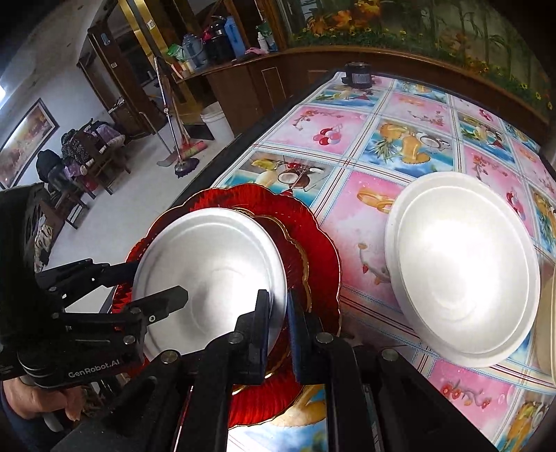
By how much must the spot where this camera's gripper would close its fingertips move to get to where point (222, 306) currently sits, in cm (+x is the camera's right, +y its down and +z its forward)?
(-4.4, 1.8, 3.7)

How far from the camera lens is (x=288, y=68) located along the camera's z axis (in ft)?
3.381

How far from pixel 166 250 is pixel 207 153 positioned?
1.910 metres

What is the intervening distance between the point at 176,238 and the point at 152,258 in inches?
1.13

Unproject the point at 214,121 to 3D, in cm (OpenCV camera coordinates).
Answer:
(-52.2, -102.3, 159.2)

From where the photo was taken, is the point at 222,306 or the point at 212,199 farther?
the point at 212,199

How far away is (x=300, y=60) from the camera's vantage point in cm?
94.2

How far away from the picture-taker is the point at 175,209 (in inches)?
7.86

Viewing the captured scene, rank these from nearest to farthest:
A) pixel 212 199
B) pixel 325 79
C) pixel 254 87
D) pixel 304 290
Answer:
pixel 304 290
pixel 212 199
pixel 325 79
pixel 254 87

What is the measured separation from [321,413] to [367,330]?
73 mm

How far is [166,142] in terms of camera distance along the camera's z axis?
2300mm

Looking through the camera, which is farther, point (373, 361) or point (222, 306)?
point (222, 306)

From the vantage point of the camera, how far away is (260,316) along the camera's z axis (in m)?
0.094

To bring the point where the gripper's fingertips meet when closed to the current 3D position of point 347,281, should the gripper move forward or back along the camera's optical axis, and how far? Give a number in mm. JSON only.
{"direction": "forward", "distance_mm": 36}

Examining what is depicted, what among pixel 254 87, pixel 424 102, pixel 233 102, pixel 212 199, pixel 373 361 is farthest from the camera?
pixel 233 102

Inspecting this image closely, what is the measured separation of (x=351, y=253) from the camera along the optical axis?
17.7cm

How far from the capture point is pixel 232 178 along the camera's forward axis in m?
0.274

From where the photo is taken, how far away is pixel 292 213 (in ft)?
0.531

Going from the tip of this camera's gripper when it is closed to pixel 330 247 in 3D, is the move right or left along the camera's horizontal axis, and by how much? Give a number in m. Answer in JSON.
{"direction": "right", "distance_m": 0.035}

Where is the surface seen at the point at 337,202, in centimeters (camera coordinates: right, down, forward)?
(6.4, -3.9, 20.9)

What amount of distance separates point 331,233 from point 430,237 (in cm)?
9.5

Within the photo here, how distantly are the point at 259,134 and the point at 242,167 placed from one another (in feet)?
0.282

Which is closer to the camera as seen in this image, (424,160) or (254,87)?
(424,160)

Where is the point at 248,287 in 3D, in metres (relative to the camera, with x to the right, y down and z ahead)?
(-0.021, 0.037, 0.163)

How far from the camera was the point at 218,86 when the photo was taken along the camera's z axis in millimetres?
1222

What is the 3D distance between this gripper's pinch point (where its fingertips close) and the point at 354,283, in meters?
0.072

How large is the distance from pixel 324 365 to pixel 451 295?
0.145 meters
